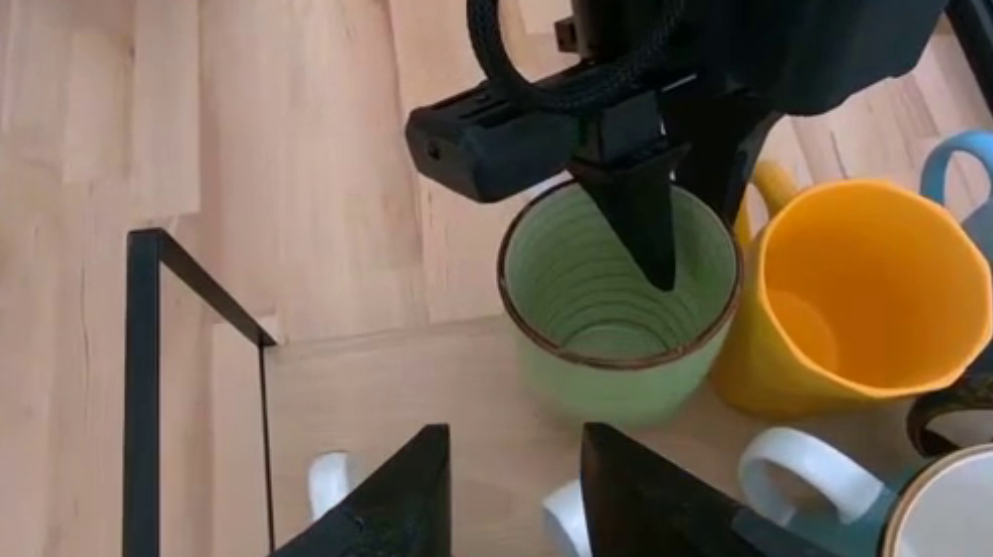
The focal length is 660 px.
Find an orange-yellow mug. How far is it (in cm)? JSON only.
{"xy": [859, 292], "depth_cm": 31.0}
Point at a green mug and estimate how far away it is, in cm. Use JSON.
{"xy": [618, 302], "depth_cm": 30.3}
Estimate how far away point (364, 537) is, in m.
0.067
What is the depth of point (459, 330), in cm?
34.8
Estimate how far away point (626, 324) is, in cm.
31.3
